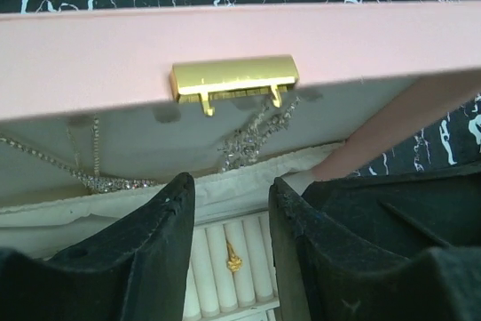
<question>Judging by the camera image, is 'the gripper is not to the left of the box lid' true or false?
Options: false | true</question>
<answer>true</answer>
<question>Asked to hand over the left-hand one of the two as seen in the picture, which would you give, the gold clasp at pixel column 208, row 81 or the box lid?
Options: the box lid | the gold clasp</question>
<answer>the box lid</answer>
